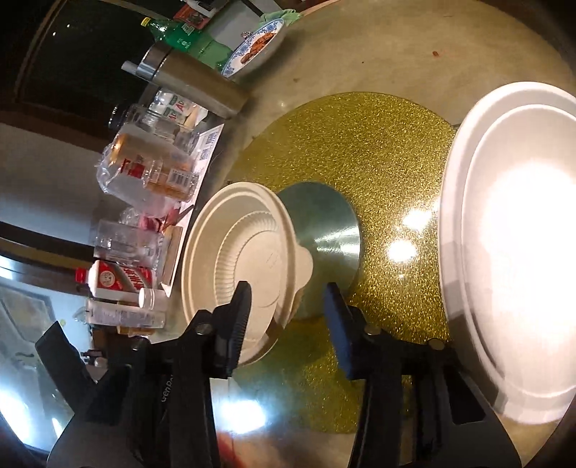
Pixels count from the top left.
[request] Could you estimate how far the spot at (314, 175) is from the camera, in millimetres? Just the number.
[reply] 194
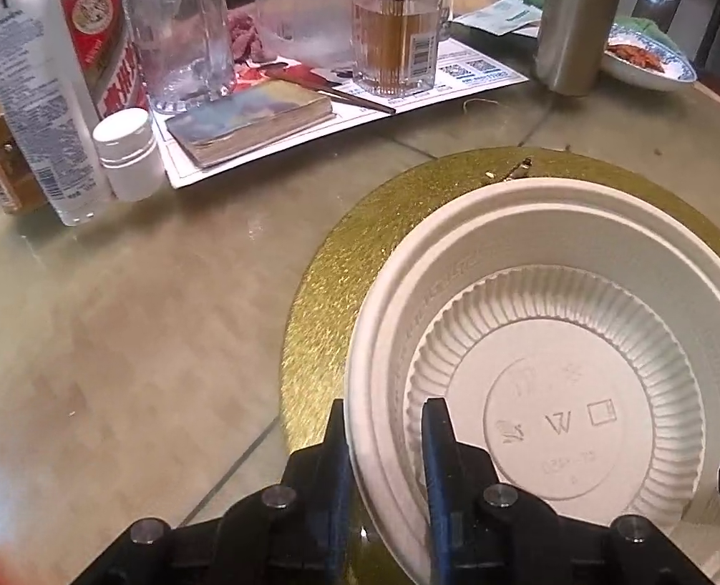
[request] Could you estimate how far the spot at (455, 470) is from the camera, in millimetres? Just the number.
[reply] 85
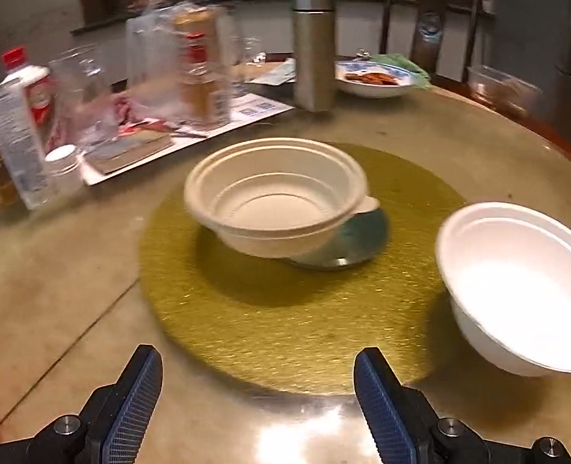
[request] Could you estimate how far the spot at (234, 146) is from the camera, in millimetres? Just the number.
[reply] 345
